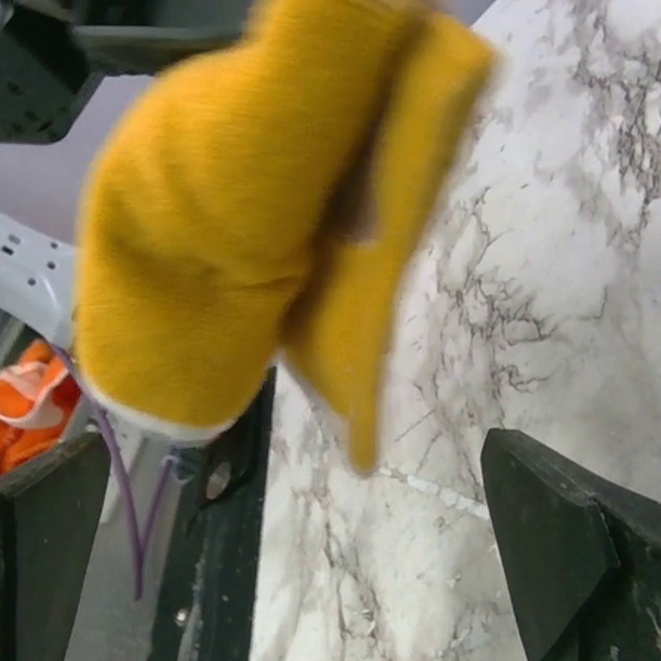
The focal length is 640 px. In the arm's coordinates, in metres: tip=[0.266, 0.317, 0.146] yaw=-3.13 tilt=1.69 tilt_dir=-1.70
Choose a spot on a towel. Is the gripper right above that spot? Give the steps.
Towel: at (236, 273)
Spot straight below the gripper: (613, 629)
Error right in the image ≈ 0.016 m (as if seen from straight overhead; perspective puts the point's pixel left of the landing spot)
Error up in the image ≈ 0.019 m
Image right, in the arm's axes = (cos(yaw), sin(yaw)) = (cos(-3.13), sin(-3.13)) = (-1.000, -0.012)
Image up, in the arm's axes = (-sin(yaw), cos(yaw)) = (0.012, -1.000)
Move = error right × image right + error up × image up = 0.016 × (-1.000, -0.012) + 0.019 × (0.012, -1.000) = (-0.016, -0.019) m
Goal = tip + move = (0.266, 0.317) + (-0.016, -0.019) = (0.250, 0.298) m
Length of the move = √((-0.016)² + (-0.019)²) = 0.025 m
Lined up (within 0.02 m)? 0.025 ≥ 0.02, so no
